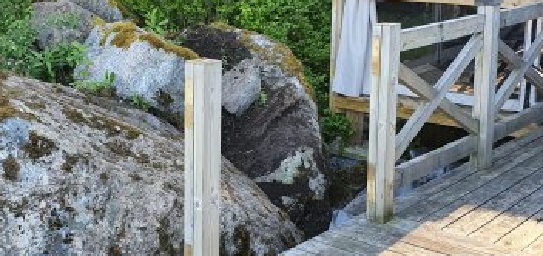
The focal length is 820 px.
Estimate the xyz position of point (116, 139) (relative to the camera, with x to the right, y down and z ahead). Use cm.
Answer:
(-79, 6, 418)

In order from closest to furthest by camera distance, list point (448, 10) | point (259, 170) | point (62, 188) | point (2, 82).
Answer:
point (62, 188) → point (2, 82) → point (259, 170) → point (448, 10)

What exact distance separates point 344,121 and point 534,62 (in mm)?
1702

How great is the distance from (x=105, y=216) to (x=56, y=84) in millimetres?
1772

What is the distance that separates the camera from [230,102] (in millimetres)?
5757

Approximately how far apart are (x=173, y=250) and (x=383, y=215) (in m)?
1.11

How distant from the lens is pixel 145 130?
15.0 ft

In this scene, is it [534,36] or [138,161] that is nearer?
[138,161]

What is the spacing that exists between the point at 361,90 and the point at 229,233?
3.03 meters

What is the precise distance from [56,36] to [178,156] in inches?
85.5

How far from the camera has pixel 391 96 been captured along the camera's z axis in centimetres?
408

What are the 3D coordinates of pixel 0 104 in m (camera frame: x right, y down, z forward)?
(-1.32, -0.12, 3.94)

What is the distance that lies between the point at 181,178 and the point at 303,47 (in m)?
3.93

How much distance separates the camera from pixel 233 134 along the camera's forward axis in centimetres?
572

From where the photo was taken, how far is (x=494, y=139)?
536cm

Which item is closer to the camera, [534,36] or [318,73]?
[534,36]

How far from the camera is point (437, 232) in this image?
415cm

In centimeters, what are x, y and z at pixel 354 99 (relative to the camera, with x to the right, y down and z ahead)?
(69, -24, 687)

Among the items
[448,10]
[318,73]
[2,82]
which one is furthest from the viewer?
[318,73]

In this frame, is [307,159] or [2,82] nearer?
[2,82]

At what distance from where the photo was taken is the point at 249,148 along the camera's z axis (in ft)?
18.3

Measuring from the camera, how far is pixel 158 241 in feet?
12.6

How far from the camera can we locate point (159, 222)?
12.7 feet
